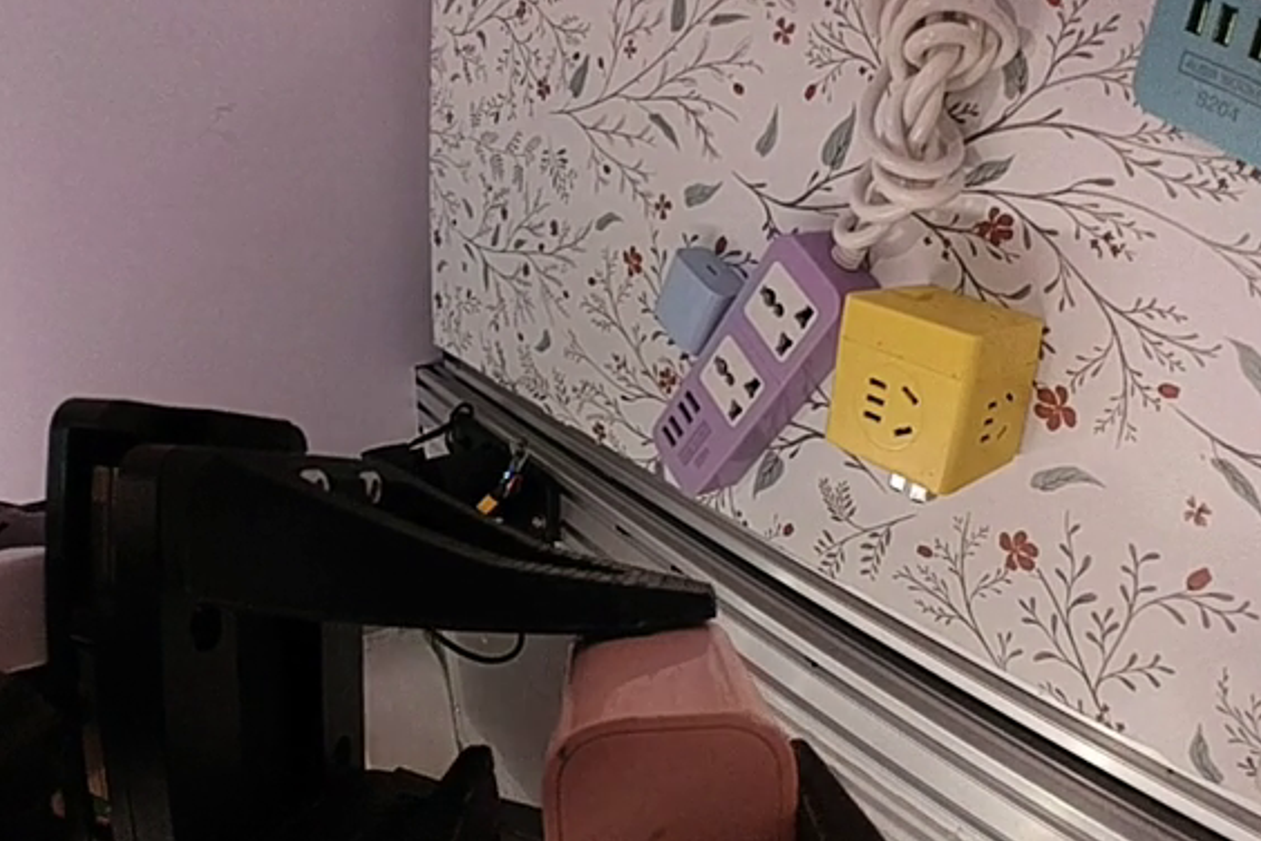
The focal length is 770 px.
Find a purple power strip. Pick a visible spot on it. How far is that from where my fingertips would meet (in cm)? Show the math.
Where the fingertips would meet: pixel (634, 779), depth ≈ 9.3 cm
Purple power strip: pixel (768, 356), depth ≈ 34.8 cm
Ahead = object depth - fingertip depth = 34.8 - 9.3 = 25.5 cm
Right of the fingertips ≈ 6.5 cm
Down from the fingertips ≈ -6.6 cm
Distance = √(ahead² + right² + down²) = √(25.5² + 6.5² + (-6.6)²) = 27.1 cm
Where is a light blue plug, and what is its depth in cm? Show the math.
Pixel: (698, 289)
Opposite edges: (669, 334), (717, 256)
Span in pixels = √((717 - 669)² + (334 - 256)²) = 92 px
True span ≈ 4.9 cm
Distance from the camera = focal length × true span / span in pixels = 770 × 4.9 / 92 = 41.0 cm
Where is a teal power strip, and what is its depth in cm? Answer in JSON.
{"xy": [1235, 70], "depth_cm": 16.0}
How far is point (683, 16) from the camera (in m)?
0.397
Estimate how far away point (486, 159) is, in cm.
62.4
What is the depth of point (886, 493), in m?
0.338
